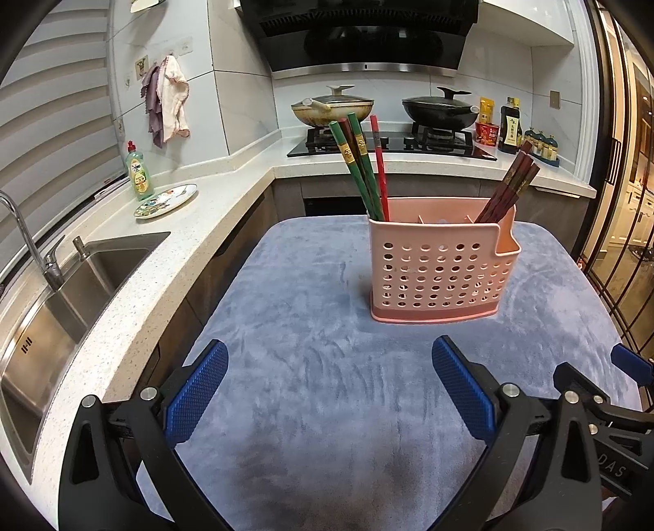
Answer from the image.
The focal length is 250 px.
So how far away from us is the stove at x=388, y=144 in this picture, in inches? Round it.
Its depth is about 33 in.
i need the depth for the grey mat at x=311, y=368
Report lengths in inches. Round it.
11 in from the camera.
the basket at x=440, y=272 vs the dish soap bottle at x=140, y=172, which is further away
It's the dish soap bottle.
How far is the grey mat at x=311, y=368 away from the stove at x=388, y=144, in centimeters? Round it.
My estimate is 83 cm.
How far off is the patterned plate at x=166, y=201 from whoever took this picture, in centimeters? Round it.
Roughly 59 cm.
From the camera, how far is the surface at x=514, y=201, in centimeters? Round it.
It's about 19 cm away.
